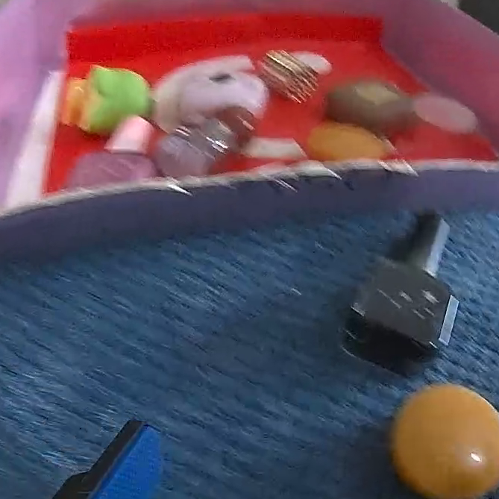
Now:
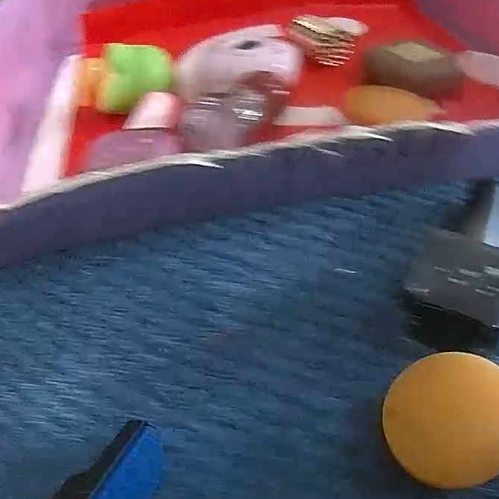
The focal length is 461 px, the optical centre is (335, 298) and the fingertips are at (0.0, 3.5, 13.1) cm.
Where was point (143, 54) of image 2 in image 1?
[126, 80]
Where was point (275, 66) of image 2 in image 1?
[245, 99]
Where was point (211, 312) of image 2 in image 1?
[177, 321]
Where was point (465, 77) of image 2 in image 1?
[418, 119]
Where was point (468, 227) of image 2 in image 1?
[410, 257]
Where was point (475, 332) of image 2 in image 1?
[410, 349]
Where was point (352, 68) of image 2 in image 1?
[315, 105]
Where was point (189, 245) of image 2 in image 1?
[156, 261]
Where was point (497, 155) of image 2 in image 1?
[442, 193]
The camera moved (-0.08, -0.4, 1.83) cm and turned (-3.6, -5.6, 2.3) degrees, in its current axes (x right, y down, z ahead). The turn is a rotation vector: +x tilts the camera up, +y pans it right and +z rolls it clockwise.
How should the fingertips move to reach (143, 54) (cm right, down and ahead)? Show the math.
In image 1: (126, 80)
Lens distortion: too large to triangulate
Depth: about 18.6 cm
Right of the camera: about -9.3 cm
Down from the camera: about -11.8 cm
From the fingertips = (right, down, depth) - fingertips = (-9.3, -11.8, 18.6) - (0.0, 3.5, 13.1) = (-9.3, -15.3, 5.5) cm
Between the fingers? no
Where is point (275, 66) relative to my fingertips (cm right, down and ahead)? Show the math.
In image 1: (245, 99)
Lens distortion: too large to triangulate
Depth: about 20.3 cm
Right of the camera: about -2.9 cm
Down from the camera: about -11.3 cm
From the fingertips = (right, down, depth) - fingertips = (-2.9, -11.3, 20.3) - (0.0, 3.5, 13.1) = (-2.9, -14.8, 7.2) cm
Between the fingers? no
